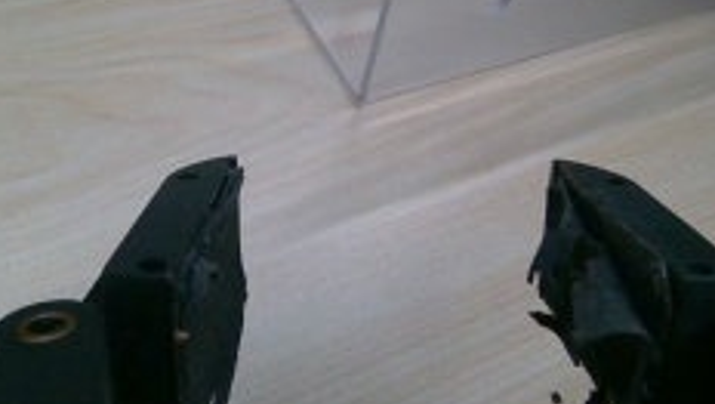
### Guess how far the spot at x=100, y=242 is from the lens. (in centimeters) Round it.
about 16 cm

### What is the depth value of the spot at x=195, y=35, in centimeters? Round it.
about 20 cm

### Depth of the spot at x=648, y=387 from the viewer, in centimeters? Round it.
about 8 cm

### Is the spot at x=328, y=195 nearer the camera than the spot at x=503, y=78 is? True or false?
true

